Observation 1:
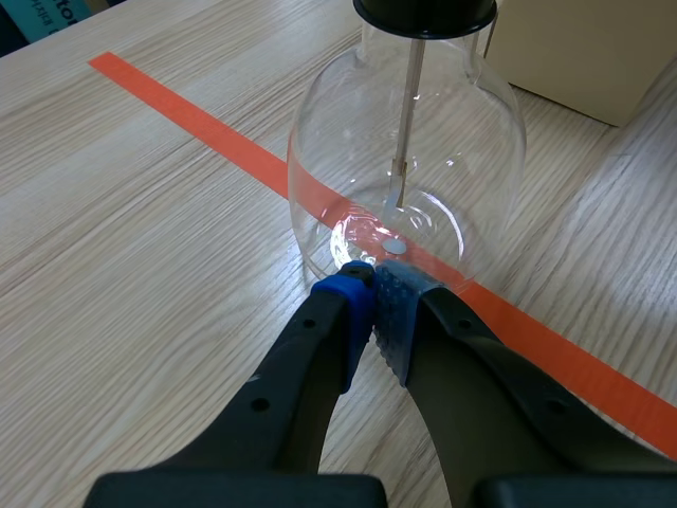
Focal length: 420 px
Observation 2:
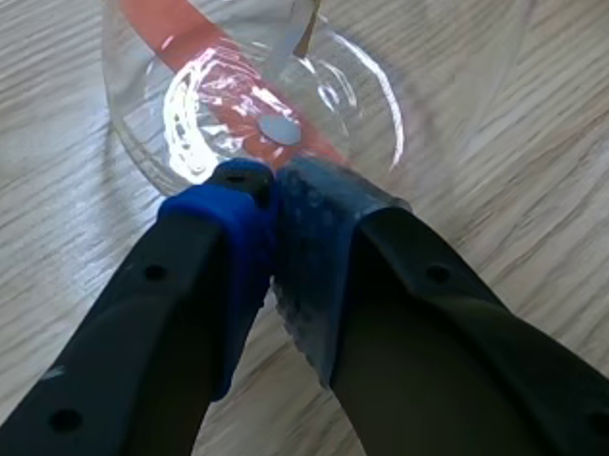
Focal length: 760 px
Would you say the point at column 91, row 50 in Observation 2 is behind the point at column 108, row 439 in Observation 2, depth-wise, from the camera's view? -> yes
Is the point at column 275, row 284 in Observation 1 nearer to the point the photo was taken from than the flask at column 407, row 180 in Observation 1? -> no
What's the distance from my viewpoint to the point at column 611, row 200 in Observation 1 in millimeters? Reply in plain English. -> That's 222 millimetres.
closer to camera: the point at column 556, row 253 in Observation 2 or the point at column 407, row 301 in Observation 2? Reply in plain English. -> The point at column 407, row 301 in Observation 2 sits closer.
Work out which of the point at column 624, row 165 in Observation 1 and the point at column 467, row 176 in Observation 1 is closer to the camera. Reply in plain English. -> It's the point at column 467, row 176 in Observation 1.
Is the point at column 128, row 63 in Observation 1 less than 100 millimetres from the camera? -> no
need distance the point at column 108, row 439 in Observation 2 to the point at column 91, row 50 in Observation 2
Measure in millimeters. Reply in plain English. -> Best guess: 164 millimetres.
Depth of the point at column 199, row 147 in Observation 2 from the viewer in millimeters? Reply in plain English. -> It's 162 millimetres away.
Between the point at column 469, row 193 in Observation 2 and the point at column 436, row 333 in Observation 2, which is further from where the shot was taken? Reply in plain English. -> The point at column 469, row 193 in Observation 2 is further.
